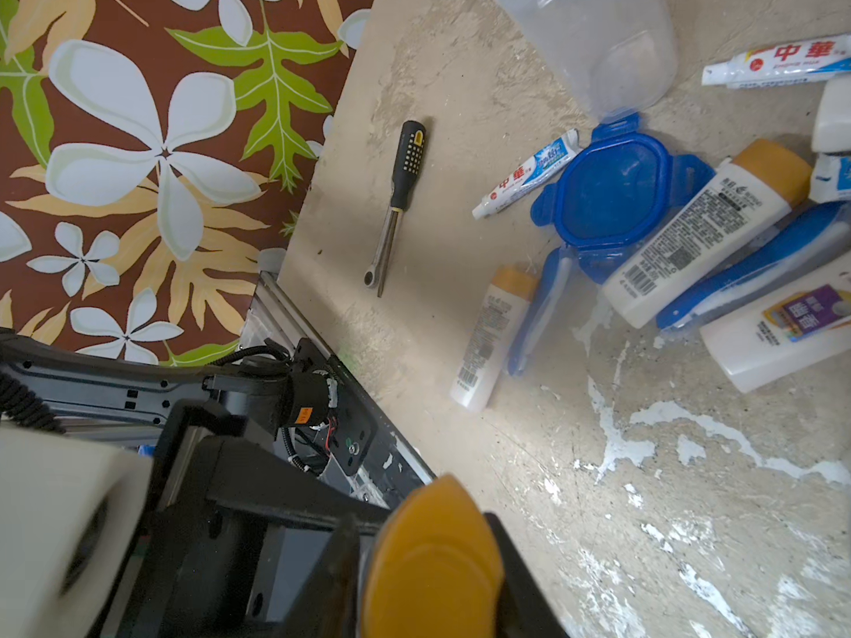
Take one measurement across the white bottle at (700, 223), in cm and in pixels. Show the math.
Actual size ≈ 3.7 cm
Edge pixels: (687, 205), (726, 256)
Apparent size = √((726 - 687)² + (256 - 205)²) = 64 px
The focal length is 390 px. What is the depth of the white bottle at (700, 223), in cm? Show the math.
Depth = focal length × actual size / apparent size = 390 × 3.7 / 64 = 22.5 cm
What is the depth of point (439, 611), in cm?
6.9
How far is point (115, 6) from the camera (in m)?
0.463
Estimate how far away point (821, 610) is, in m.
0.201
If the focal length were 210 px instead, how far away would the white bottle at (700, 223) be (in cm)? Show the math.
Depth = focal length × actual size / apparent size = 210 × 3.7 / 64 = 12.1 cm
